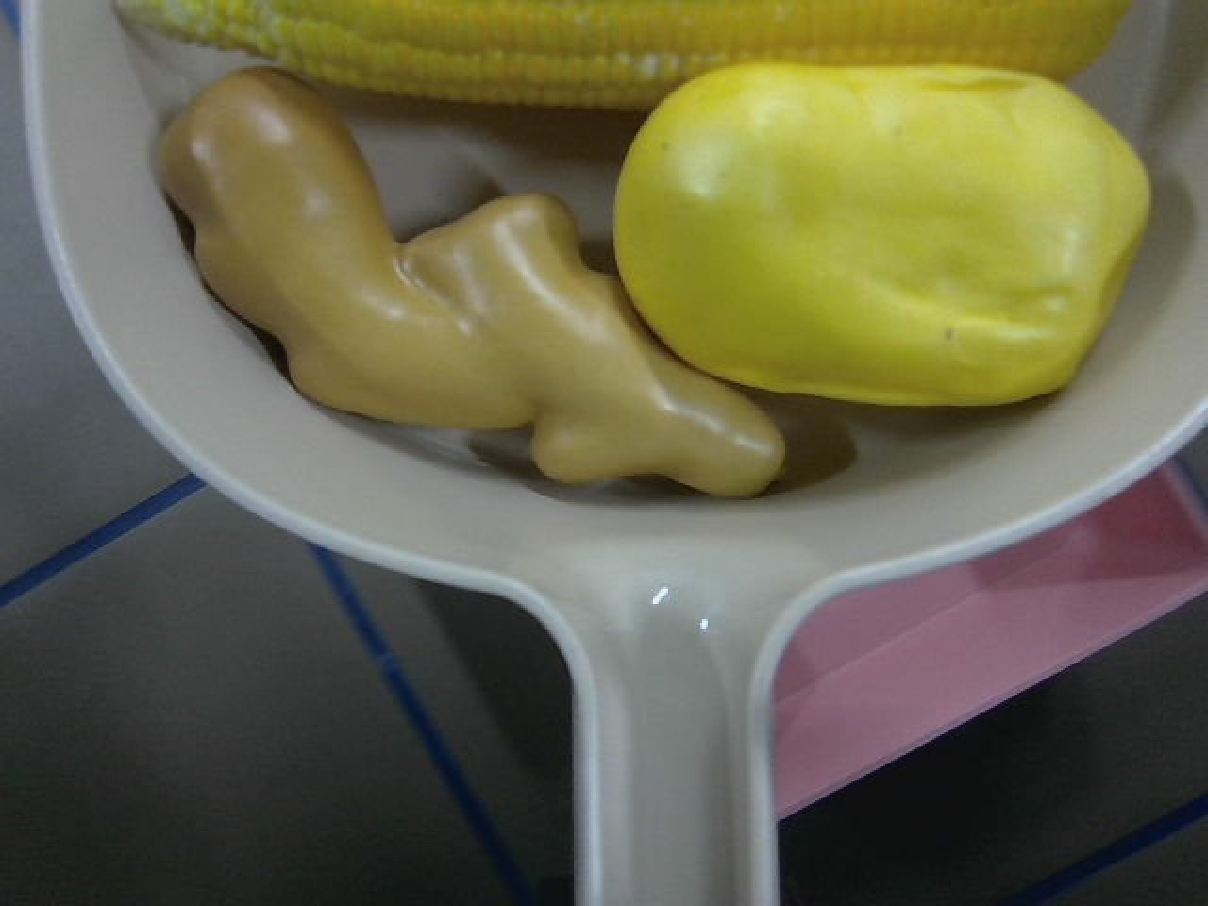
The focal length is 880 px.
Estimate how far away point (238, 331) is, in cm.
17.4
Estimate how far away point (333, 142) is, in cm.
16.6
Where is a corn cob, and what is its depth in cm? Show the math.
Location: (504, 51)
Edges: (251, 54), (1097, 54)
Size in pixels = 1097 - 251 = 846 px
Actual size: about 15.0 cm
Depth = focal length * actual size / size in pixels = 880 * 15.0 / 846 = 15.6 cm
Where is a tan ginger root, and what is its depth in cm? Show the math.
Location: (480, 325)
Edges: (161, 172), (780, 462)
Size in pixels = sqrt((780 - 161)^2 + (462 - 172)^2) = 684 px
Actual size: about 12.9 cm
Depth = focal length * actual size / size in pixels = 880 * 12.9 / 684 = 16.6 cm
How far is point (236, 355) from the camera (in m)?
0.170
